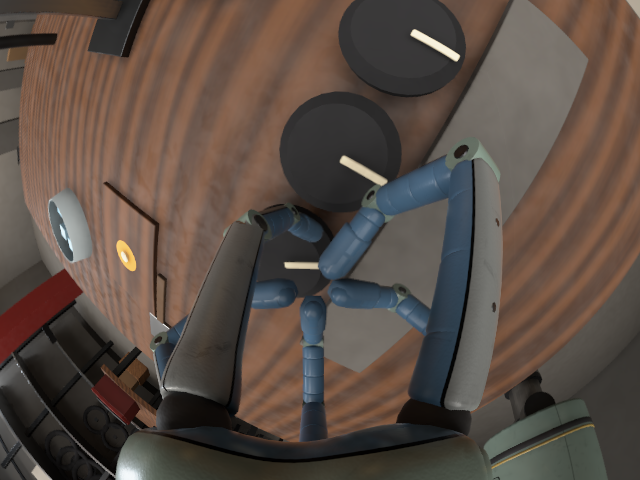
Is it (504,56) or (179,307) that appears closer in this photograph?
(504,56)

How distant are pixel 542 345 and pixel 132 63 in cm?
68.4

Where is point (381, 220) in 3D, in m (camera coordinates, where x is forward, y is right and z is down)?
(0.105, 0.027, -0.008)

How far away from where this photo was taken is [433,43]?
0.352ft

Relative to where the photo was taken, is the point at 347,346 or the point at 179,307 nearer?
the point at 347,346

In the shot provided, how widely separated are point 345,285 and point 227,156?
186 millimetres

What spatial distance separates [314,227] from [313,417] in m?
0.115

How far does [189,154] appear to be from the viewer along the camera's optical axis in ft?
0.780

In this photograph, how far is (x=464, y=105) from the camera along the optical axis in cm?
14.3

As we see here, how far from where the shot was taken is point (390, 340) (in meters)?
0.250

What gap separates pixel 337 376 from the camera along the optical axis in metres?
0.330

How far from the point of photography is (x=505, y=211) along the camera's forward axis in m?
0.166

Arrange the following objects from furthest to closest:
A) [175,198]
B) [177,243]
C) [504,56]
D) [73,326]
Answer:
[73,326]
[177,243]
[175,198]
[504,56]

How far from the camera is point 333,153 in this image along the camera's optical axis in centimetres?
15.9

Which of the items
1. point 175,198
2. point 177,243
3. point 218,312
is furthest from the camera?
point 177,243

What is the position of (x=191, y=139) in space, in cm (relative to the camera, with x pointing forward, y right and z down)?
(22.9, -14.0, -11.0)

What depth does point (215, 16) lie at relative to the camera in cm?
16.4

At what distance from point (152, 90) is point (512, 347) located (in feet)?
1.858

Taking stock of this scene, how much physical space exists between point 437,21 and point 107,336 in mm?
5353

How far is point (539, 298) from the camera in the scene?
204 millimetres

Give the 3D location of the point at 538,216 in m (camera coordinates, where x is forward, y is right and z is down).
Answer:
(0.173, 0.212, -0.023)

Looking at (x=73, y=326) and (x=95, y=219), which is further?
(x=73, y=326)

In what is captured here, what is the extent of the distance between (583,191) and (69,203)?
822 millimetres
